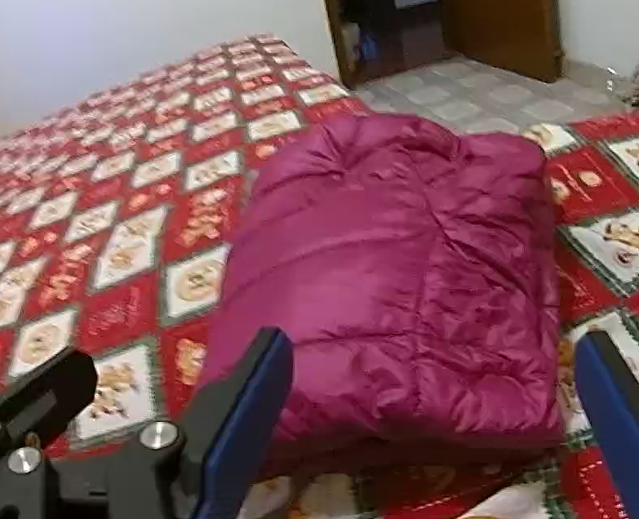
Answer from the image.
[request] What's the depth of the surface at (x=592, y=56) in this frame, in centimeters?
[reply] The surface at (x=592, y=56) appears at a camera distance of 187.3 centimeters.
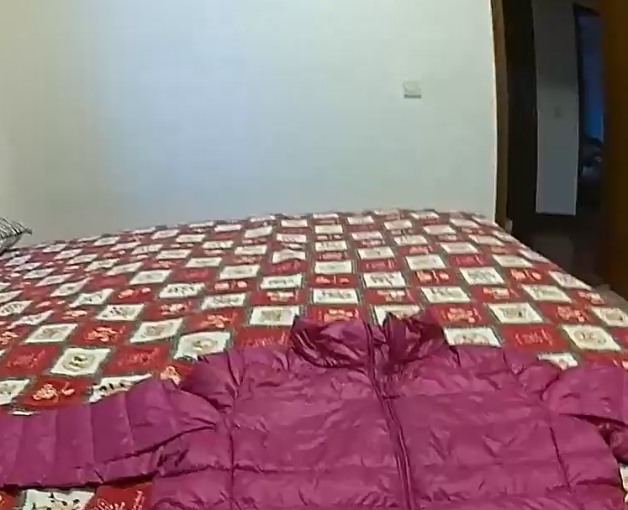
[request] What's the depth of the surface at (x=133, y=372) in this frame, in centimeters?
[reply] The surface at (x=133, y=372) appears at a camera distance of 66.7 centimeters.
